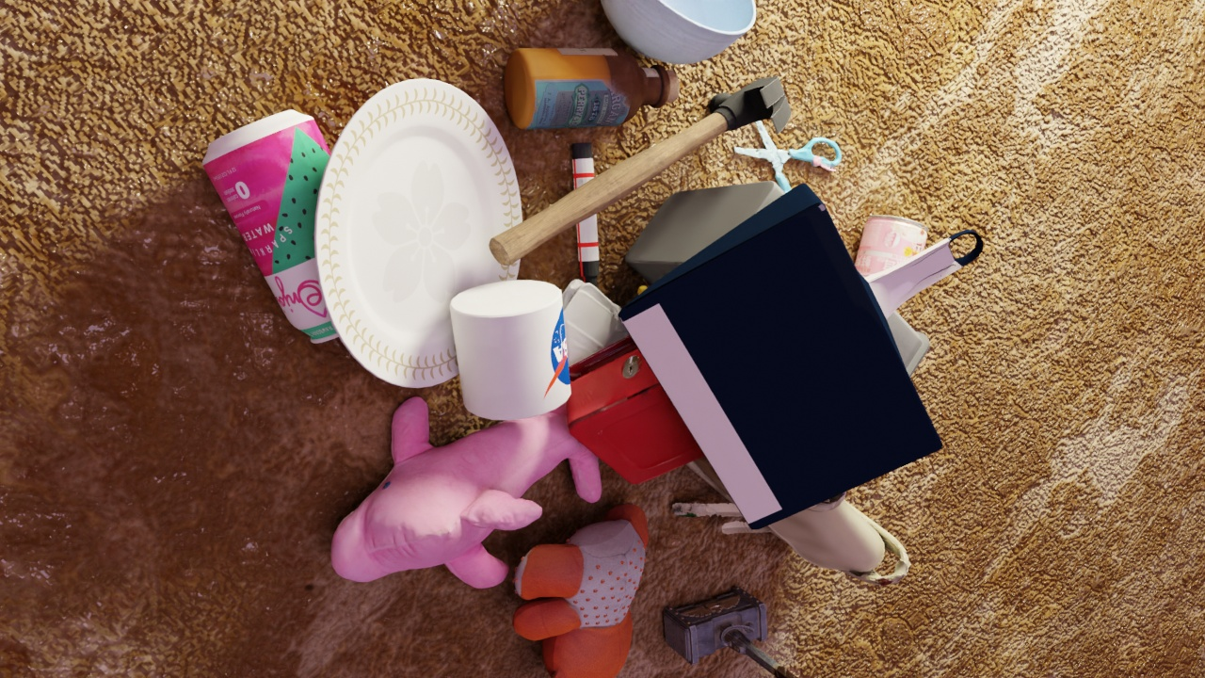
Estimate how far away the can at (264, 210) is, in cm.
67.2
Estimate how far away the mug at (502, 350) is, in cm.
73.2
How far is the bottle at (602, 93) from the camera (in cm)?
77.4
